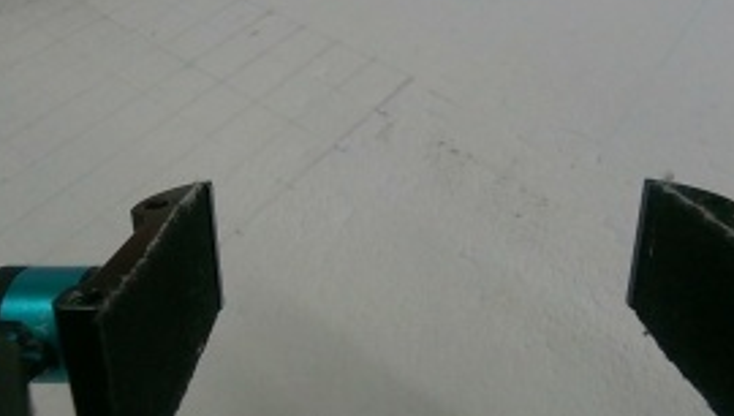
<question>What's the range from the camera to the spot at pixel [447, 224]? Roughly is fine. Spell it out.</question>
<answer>Nineteen centimetres</answer>
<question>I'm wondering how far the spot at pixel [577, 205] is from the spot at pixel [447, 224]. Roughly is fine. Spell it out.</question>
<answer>Four centimetres</answer>
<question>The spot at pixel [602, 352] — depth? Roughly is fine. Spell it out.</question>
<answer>Sixteen centimetres</answer>
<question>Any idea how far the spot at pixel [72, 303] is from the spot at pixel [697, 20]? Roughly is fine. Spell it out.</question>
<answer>Twenty-eight centimetres</answer>
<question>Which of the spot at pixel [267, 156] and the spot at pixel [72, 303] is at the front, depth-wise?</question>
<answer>The spot at pixel [72, 303]</answer>
